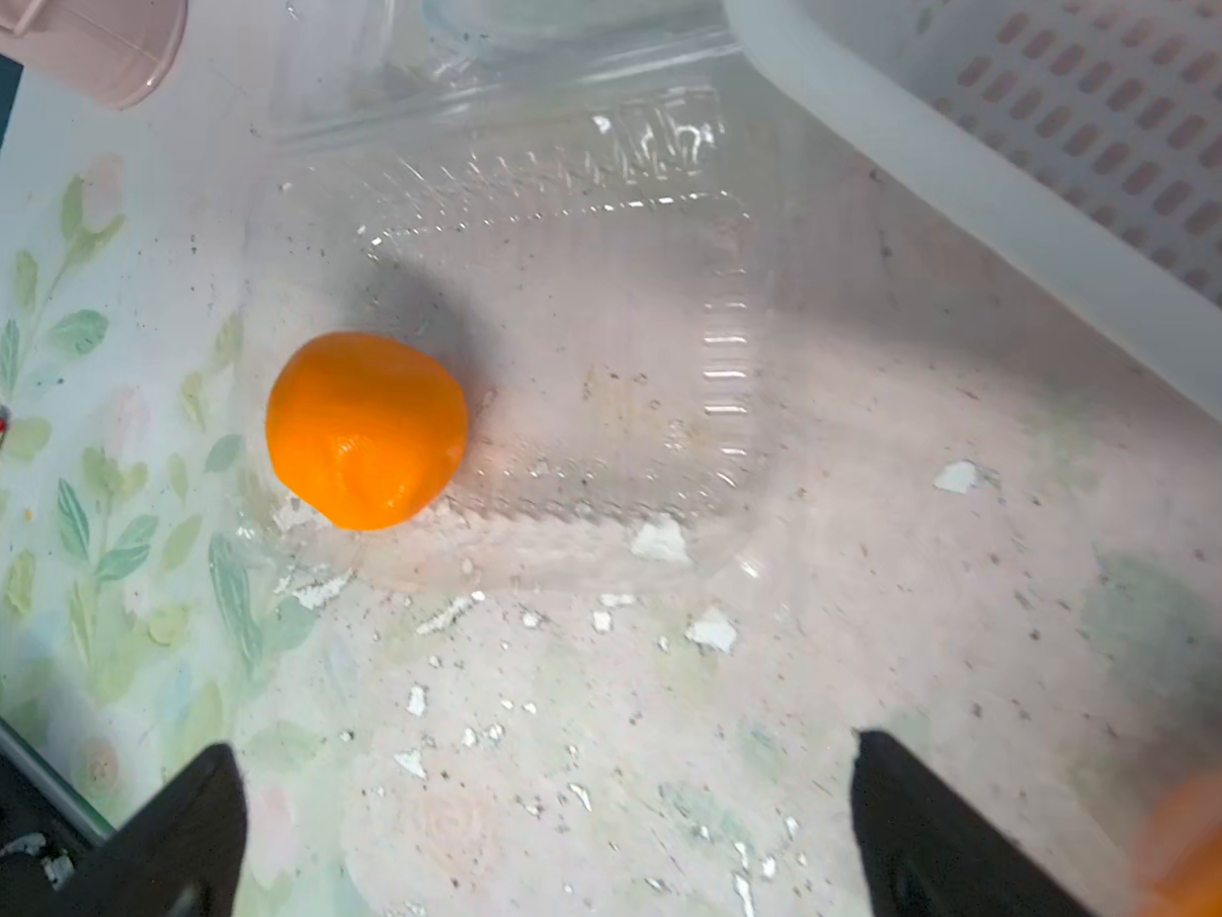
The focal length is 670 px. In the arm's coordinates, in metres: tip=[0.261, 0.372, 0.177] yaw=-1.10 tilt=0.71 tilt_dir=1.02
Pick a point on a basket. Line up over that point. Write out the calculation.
Basket: pixel (1112, 79)
Going straight down, the gripper lands at: (715, 586)
Gap right in the picture ≈ 0.127 m
Gap up in the picture ≈ 0.155 m
Picture right, in the arm's axes = (cos(yaw), sin(yaw)) = (cos(-1.10), sin(-1.10)) = (0.454, -0.891)
Picture up, in the arm's axes = (-sin(yaw), cos(yaw)) = (0.891, 0.454)
Move = gap right · picture right + gap up · picture up = 0.127 · (0.454, -0.891) + 0.155 · (0.891, 0.454) = (0.196, -0.043) m
New position = tip + move = (0.261, 0.372) + (0.196, -0.043) = (0.457, 0.329) m
Distance to move = √(0.196² + (-0.043)²) = 0.201 m
Lined up before moving (within 0.02 m)? 0.201 ≥ 0.02, so no
